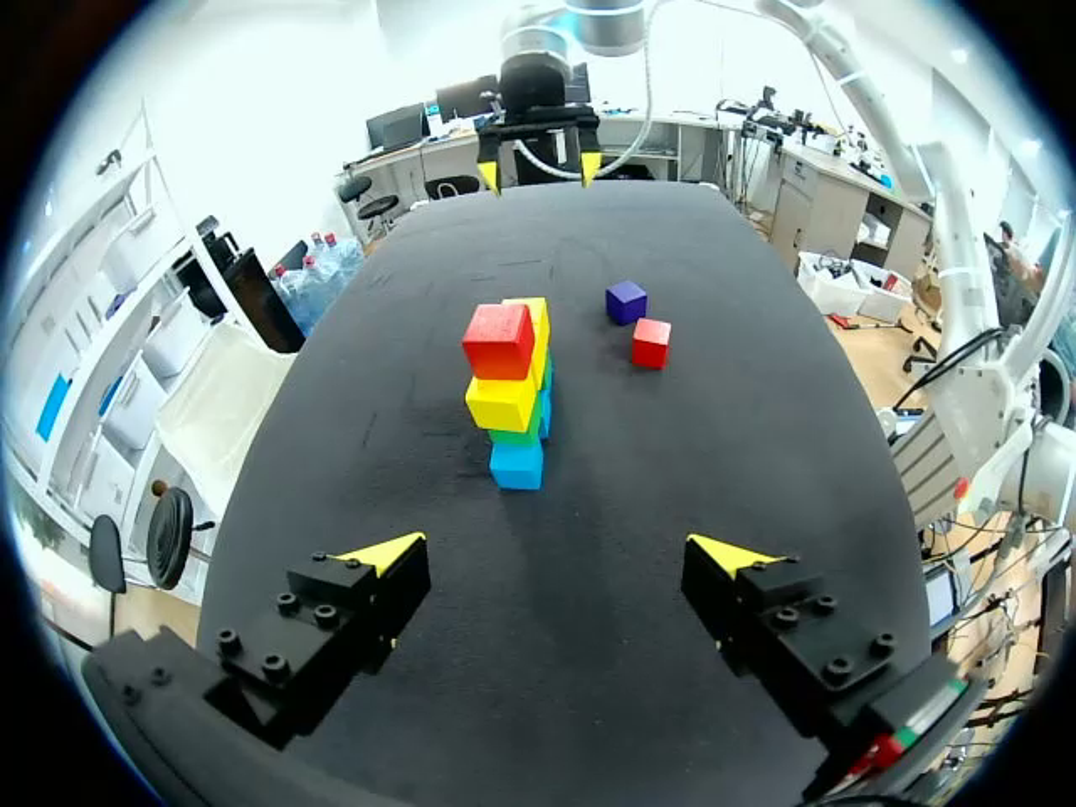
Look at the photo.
Suppose a leash fixed at the camera lets a toy go as far as the small red cube at column 651, row 332 at most. Could the toy get to the yellow cube at column 501, row 404?
yes
If an ultrasonic sensor beside the lens pinged both, which echo would return first: the purple cube at column 626, row 301 or the yellow cube at column 501, row 404?
the yellow cube
